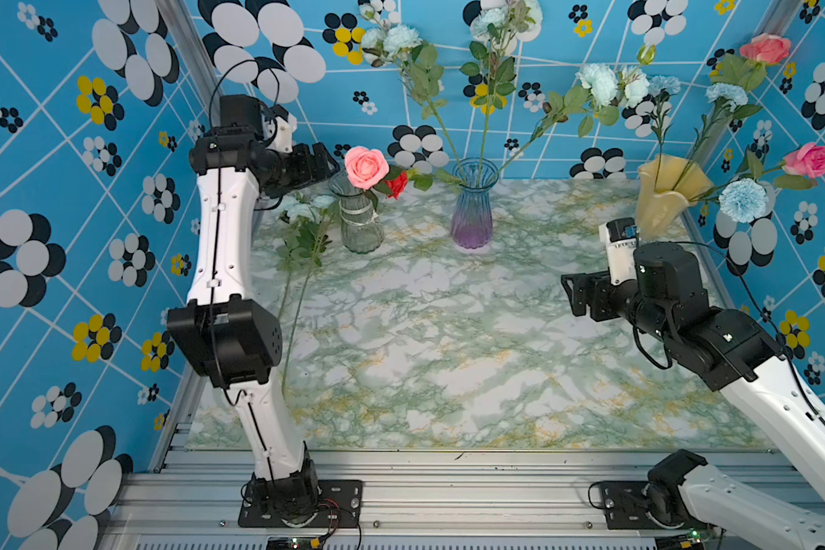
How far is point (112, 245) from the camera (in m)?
0.742
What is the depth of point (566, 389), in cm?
88.2
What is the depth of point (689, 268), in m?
0.514
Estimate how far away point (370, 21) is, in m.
0.904
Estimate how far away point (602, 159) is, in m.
1.208
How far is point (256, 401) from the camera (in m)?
0.568
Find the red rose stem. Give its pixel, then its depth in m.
(425, 181), 0.884 m
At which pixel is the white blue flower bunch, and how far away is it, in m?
(600, 92), 0.752 m
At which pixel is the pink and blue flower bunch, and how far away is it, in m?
(742, 185), 0.743 m
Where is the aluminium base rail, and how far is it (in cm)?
(422, 511), 75.3 cm
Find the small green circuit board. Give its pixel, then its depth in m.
(275, 548), 0.732 m
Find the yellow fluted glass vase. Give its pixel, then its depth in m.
(665, 185), 1.001 m
